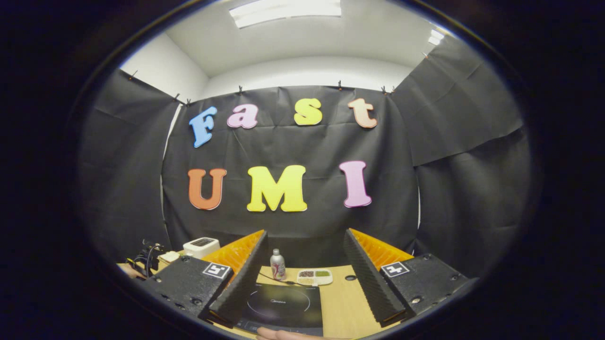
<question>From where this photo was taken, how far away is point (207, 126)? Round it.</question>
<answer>around 40 in</answer>
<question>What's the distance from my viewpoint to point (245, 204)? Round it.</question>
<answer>around 34 in</answer>
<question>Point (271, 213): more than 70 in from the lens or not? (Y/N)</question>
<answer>N</answer>
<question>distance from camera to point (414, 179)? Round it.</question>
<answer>around 32 in</answer>
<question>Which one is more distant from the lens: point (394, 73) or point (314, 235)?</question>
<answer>point (394, 73)</answer>
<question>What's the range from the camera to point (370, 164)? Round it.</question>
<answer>around 35 in</answer>
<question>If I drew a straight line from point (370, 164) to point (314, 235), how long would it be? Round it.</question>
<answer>around 24 in</answer>
